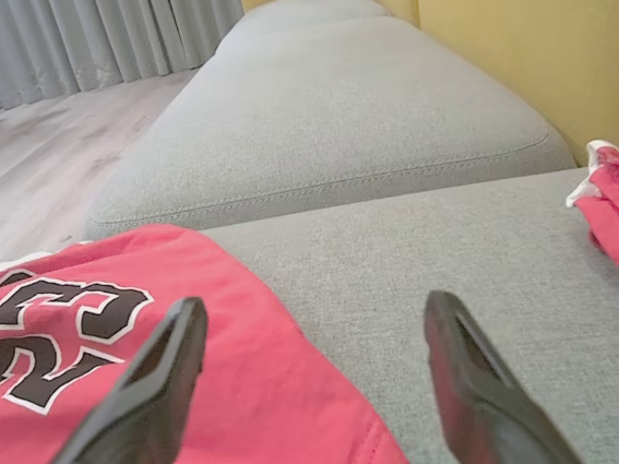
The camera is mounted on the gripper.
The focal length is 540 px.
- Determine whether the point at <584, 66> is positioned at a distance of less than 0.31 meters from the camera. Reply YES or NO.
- NO
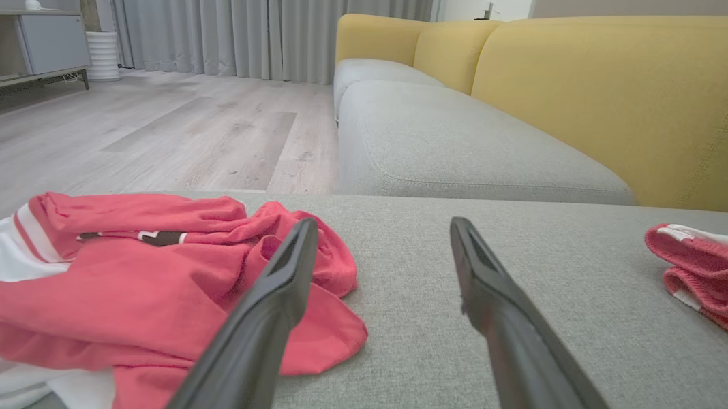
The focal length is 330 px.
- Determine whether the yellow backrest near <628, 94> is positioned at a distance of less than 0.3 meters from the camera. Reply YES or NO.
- NO
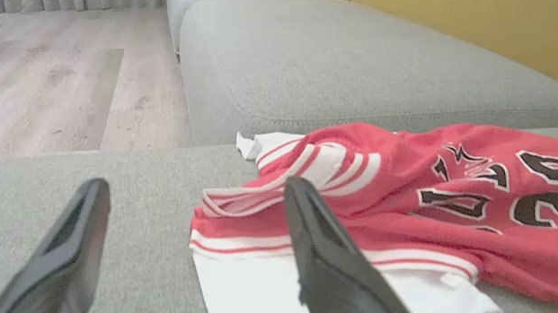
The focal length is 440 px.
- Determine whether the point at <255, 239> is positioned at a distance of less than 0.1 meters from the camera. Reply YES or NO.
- NO
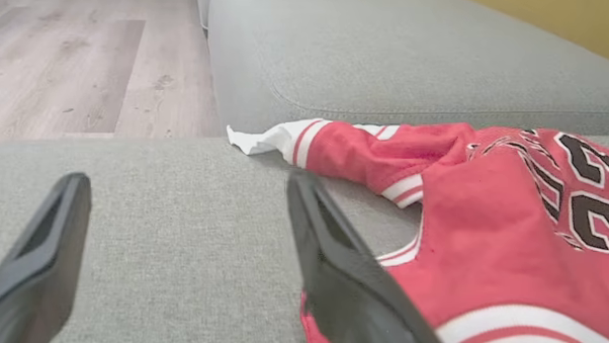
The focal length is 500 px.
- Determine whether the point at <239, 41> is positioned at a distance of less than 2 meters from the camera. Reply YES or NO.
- YES
